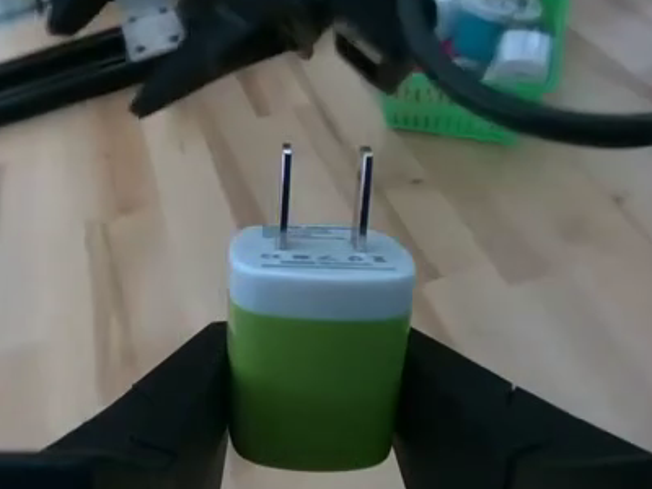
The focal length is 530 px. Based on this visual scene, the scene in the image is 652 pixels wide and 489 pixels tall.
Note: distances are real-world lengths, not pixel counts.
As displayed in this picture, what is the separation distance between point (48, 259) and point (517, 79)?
0.32 meters

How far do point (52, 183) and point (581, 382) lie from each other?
36.7cm

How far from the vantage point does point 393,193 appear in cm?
35.5

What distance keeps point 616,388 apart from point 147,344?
0.800 feet

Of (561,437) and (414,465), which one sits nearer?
(561,437)

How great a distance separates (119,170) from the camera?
1.263 ft

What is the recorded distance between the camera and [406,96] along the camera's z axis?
14.19 inches

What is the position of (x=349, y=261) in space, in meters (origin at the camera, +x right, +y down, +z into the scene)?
(0.003, 0.003, 0.081)

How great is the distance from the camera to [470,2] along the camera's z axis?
14.96 inches

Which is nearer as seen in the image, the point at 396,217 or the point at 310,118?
the point at 396,217

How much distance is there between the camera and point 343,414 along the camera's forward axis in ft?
0.27

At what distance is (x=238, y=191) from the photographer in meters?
0.36

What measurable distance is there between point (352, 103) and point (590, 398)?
0.26 metres

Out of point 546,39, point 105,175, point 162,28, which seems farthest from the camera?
point 162,28

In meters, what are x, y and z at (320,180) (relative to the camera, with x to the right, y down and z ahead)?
(-0.005, -0.044, 0.367)

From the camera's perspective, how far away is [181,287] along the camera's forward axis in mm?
318

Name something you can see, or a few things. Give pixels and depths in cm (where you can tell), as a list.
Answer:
- adapter (317, 349): 7.9 cm
- basket (494, 48)

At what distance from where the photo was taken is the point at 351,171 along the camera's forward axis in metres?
0.37
